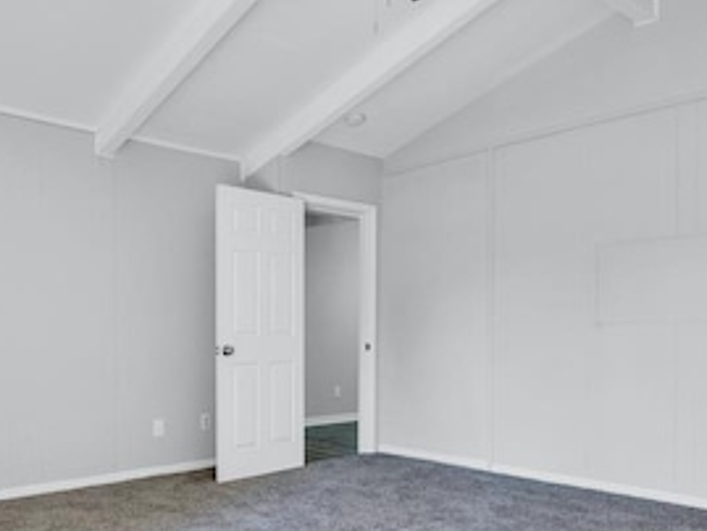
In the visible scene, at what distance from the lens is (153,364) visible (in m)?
4.65

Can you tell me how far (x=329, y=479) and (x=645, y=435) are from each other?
6.47 feet

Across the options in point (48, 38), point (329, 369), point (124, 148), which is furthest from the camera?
point (329, 369)

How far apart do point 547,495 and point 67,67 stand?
381cm

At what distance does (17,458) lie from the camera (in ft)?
12.8

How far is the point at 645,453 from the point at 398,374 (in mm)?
1909

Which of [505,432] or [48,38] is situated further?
[505,432]

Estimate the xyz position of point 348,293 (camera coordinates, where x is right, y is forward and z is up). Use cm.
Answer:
(-11, 798, -35)

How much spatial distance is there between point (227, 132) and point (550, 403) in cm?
290

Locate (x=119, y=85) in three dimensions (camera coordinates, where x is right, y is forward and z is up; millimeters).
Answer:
(-1418, 4117, 1062)

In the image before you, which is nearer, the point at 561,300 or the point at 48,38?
the point at 48,38

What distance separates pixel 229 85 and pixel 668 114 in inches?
104

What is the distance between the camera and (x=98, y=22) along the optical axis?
11.7ft

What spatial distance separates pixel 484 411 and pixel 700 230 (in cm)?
181

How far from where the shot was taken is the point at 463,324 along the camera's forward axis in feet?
17.6

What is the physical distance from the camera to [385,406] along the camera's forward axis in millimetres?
5763

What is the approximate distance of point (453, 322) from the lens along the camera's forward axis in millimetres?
5416

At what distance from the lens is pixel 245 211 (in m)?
4.86

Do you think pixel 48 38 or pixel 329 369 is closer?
pixel 48 38

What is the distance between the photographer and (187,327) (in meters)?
4.87

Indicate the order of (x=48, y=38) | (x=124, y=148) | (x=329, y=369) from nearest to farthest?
(x=48, y=38) → (x=124, y=148) → (x=329, y=369)

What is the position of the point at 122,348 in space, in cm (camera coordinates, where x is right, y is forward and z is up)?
(-157, 448, -56)

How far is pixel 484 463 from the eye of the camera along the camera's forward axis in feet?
16.8
